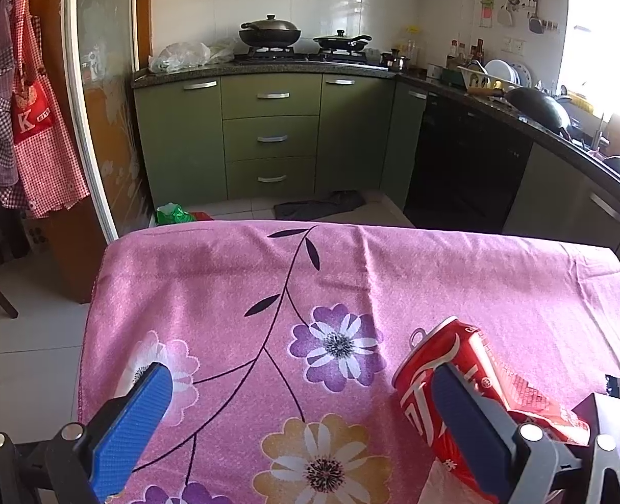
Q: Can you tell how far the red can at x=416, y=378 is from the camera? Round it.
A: 14 centimetres.
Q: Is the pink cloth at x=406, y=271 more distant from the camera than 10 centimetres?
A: Yes.
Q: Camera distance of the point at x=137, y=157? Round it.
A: 129 centimetres.
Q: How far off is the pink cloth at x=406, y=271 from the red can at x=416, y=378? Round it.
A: 12 centimetres.
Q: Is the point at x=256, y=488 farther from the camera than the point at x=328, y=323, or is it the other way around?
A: The point at x=328, y=323.
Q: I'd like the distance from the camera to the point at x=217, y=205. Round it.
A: 163 centimetres.
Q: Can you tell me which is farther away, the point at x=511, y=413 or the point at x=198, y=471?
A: The point at x=198, y=471.
